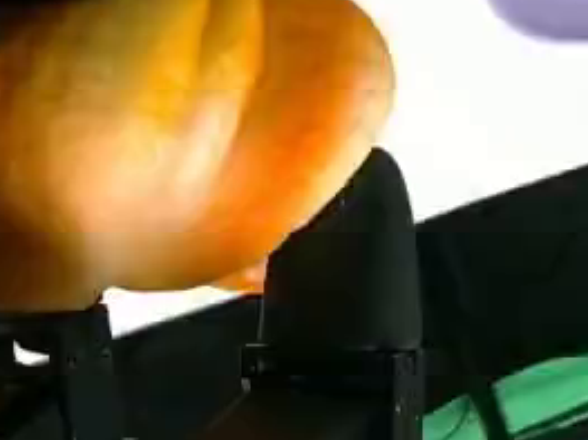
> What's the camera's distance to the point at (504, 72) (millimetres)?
387 mm
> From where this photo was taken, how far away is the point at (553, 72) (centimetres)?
40.2 cm
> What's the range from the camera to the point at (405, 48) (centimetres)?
34.1 cm
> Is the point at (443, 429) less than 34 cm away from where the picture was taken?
no
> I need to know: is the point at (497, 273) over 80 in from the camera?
no
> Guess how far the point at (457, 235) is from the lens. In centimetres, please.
84.2 cm
